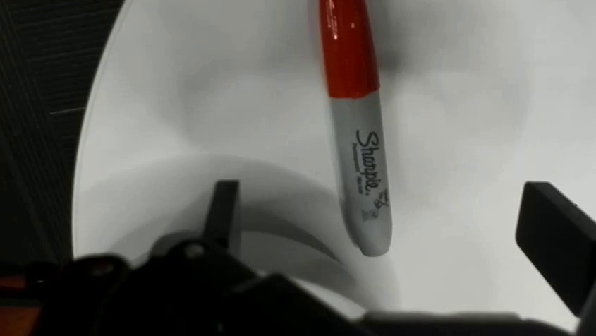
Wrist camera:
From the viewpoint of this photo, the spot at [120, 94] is 23.3 cm away.
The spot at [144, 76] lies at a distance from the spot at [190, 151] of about 4.2 cm.
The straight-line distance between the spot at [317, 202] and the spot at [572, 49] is 13.7 cm.
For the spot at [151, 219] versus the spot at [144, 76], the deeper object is the spot at [151, 219].
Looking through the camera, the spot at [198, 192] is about 25.9 cm away.
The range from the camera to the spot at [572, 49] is 23.3 cm.
